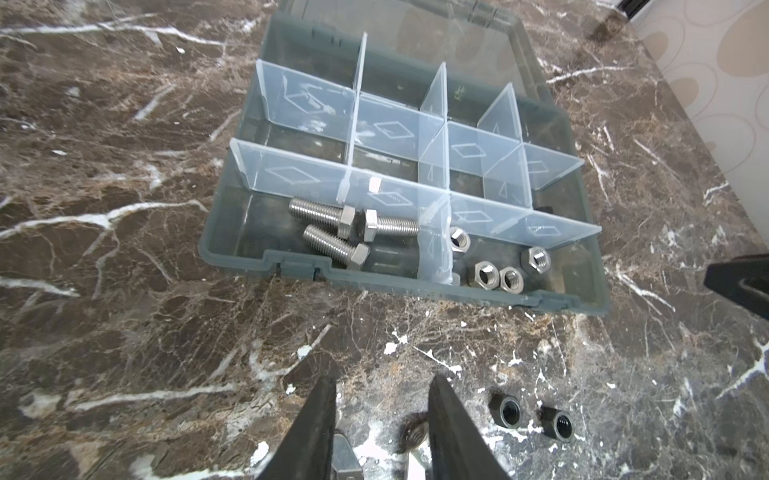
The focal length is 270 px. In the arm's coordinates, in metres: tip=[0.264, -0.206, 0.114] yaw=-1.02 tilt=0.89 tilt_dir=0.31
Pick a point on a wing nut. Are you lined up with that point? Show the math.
Wing nut: at (411, 432)
Going straight down, the gripper lands at: (336, 376)
Offset right in the image ~ 0.055 m
Offset up in the image ~ -0.036 m
Image right, in the arm's axes = (cos(yaw), sin(yaw)) = (cos(-1.02), sin(-1.02)) = (0.523, -0.852)
Image up, in the arm's axes = (-sin(yaw), cos(yaw)) = (0.852, 0.523)
Move = offset right * image right + offset up * image up = 0.055 * (0.523, -0.852) + (-0.036) * (0.852, 0.523) = (-0.002, -0.066) m
Target = tip + move = (0.264, -0.206) + (-0.002, -0.066) = (0.262, -0.272) m
Length of the move = sqrt((-0.002)**2 + (-0.066)**2) = 0.066 m
Lined up (within 0.02 m)? 0.066 >= 0.02, so no
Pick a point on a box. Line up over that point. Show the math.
Box: at (375, 283)
Going straight down, the gripper lands at: (336, 376)
Offset right in the image ~ 0.015 m
Offset up in the image ~ 0.052 m
Image right, in the arm's axes = (cos(yaw), sin(yaw)) = (cos(-1.02), sin(-1.02)) = (0.523, -0.852)
Image up, in the arm's axes = (-sin(yaw), cos(yaw)) = (0.852, 0.523)
Move = offset right * image right + offset up * image up = 0.015 * (0.523, -0.852) + 0.052 * (0.852, 0.523) = (0.052, 0.014) m
Target = tip + move = (0.264, -0.206) + (0.052, 0.014) = (0.316, -0.192) m
Length of the move = sqrt(0.052**2 + 0.014**2) = 0.054 m
Lined up to begin with (within 0.02 m)? 0.054 >= 0.02, so no
